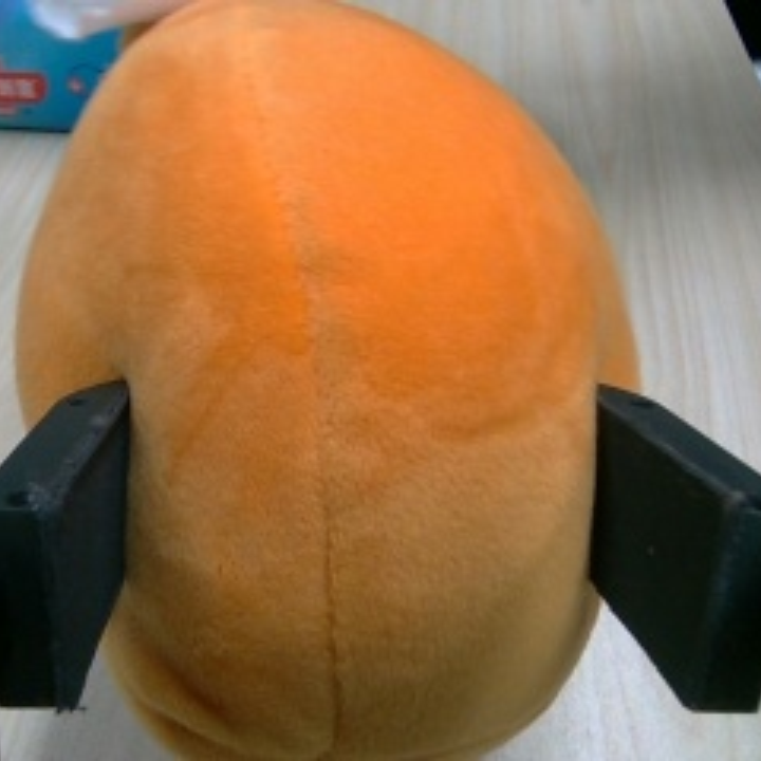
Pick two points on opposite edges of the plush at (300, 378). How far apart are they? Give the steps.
Real span: about 9.9 cm
Edge pixels: (20, 378), (635, 378)
Span in pixels = 635 - 20 = 615 px
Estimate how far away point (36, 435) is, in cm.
7.8
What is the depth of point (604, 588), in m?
0.089
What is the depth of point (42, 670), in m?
0.069
